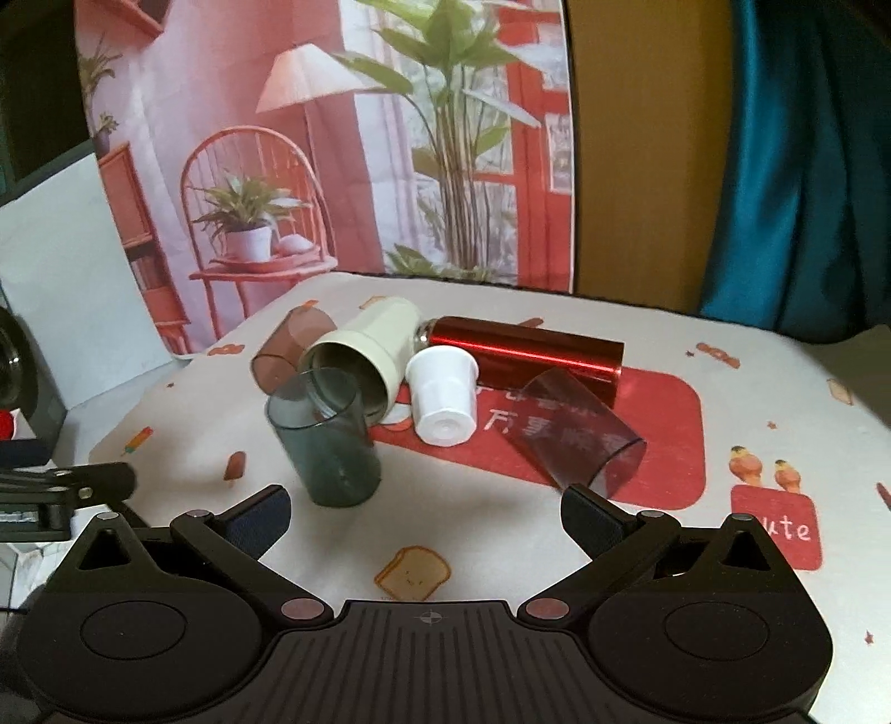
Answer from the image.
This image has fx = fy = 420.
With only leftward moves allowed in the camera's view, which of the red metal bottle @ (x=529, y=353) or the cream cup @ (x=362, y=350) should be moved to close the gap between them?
The red metal bottle.
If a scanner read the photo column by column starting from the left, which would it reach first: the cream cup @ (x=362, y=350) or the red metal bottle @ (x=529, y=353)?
The cream cup.
